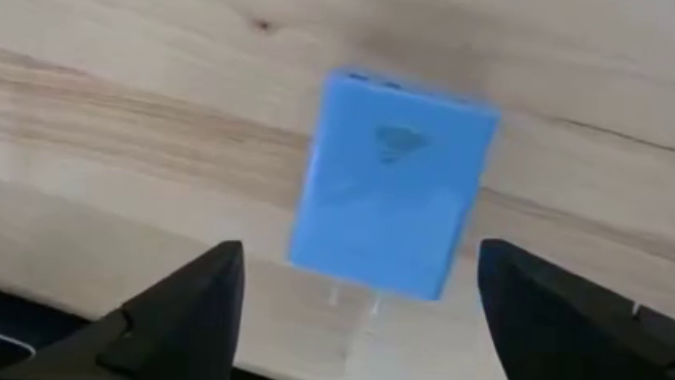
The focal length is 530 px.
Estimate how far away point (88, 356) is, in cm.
6.1
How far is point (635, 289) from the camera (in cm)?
16.2
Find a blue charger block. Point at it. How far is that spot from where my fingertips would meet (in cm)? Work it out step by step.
Where the fingertips would meet: pixel (369, 264), depth ≈ 10.9 cm
Blue charger block: pixel (401, 142), depth ≈ 13.2 cm
Ahead = object depth − fingertip depth = 13.2 − 10.9 = 2.3 cm
Right of the fingertips ≈ 1.0 cm
Down from the fingertips ≈ -2.7 cm
Total distance = √(ahead² + right² + down²) = √(2.3² + 1.0² + (-2.7)²) = 3.7 cm
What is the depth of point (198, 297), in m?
0.078
